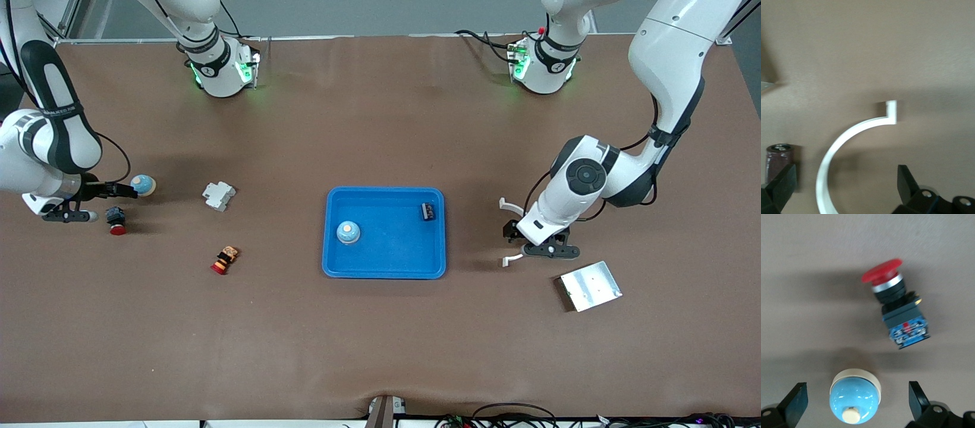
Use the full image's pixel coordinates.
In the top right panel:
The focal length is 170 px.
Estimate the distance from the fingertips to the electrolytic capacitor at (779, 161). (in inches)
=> 3.2 in.
